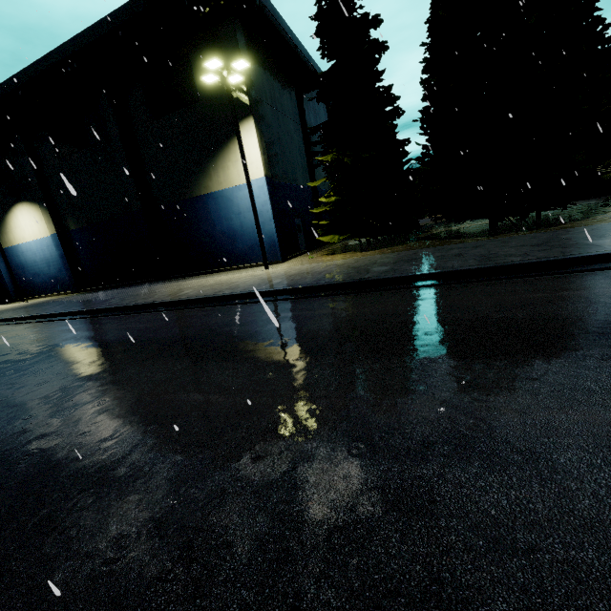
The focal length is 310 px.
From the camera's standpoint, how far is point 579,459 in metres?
2.28

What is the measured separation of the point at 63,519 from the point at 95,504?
242 millimetres

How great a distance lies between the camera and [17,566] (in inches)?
89.4

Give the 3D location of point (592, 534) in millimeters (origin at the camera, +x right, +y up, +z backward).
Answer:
(1684, -1342, -1793)

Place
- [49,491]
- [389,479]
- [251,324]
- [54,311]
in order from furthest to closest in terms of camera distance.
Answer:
[54,311] → [251,324] → [49,491] → [389,479]

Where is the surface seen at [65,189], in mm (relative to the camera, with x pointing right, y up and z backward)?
(-19317, 9332, -24578)

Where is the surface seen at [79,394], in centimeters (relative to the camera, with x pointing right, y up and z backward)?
(-383, -151, -518)

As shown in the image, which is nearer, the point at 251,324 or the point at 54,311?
the point at 251,324

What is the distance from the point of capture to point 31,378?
6496mm

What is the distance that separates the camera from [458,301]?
20.6 ft

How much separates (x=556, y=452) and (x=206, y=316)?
8.42 m

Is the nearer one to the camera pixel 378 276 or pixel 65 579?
pixel 65 579

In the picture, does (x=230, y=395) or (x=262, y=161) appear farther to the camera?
(x=262, y=161)

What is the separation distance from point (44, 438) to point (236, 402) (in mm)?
2551

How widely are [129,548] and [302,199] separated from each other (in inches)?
985

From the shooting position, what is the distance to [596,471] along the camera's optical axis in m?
2.17

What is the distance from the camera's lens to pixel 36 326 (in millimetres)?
13375

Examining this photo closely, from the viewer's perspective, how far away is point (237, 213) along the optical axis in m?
20.0

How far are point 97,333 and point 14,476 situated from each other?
23.6 feet

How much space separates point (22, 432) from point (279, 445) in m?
3.89

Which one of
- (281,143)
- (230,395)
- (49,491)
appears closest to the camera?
(49,491)

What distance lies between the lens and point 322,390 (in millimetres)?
3881

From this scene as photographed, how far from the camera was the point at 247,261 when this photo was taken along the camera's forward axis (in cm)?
2078
